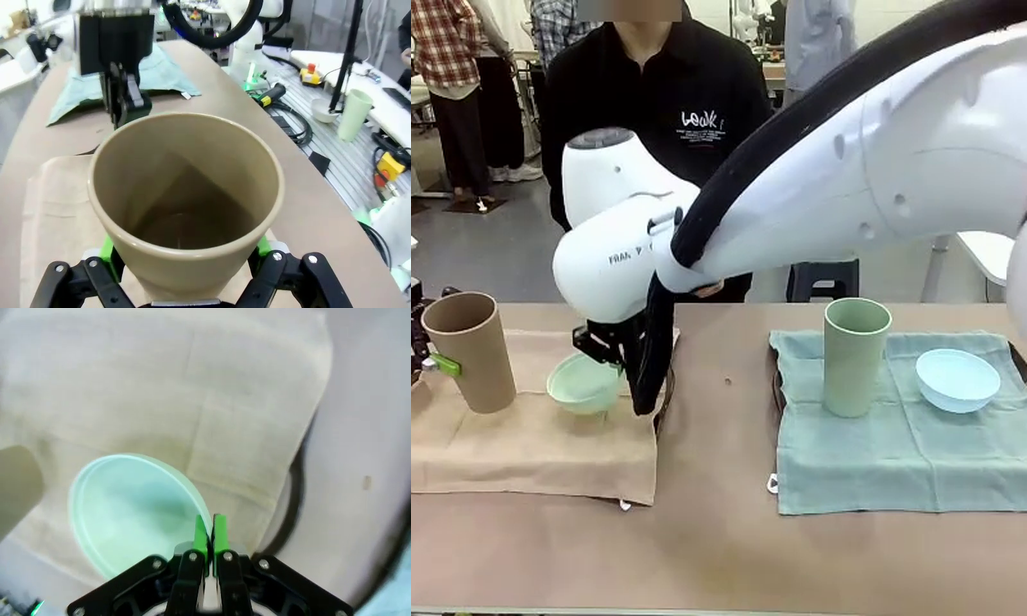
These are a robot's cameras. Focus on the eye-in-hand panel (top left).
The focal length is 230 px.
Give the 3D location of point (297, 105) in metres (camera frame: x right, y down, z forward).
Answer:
(0.360, -0.199, 0.802)

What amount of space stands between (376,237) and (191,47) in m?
0.862

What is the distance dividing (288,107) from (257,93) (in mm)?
138

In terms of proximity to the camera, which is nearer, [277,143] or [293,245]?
[293,245]

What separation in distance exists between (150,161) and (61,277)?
0.079 metres

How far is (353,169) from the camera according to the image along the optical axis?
57.1cm

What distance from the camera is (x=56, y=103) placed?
52.9cm

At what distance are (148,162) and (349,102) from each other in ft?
2.236

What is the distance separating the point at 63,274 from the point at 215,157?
101mm

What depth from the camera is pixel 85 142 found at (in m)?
0.419

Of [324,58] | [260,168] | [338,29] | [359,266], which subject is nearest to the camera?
[260,168]

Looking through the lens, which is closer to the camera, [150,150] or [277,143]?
[150,150]

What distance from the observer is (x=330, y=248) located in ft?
0.875

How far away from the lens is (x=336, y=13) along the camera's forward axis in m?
2.465

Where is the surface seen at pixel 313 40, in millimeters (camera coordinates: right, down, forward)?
(1812, -1921, 3125)

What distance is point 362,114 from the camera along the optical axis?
22.68 inches

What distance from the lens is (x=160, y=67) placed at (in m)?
0.634

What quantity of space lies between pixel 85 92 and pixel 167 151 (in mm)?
542

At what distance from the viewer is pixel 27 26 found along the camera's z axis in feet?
8.321

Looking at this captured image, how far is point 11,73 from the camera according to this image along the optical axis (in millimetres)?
863

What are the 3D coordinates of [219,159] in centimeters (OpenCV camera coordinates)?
(1.1, 0.0, 13.3)

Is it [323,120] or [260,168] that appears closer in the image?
[260,168]

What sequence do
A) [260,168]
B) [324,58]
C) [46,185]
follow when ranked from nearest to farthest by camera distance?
[260,168] → [46,185] → [324,58]
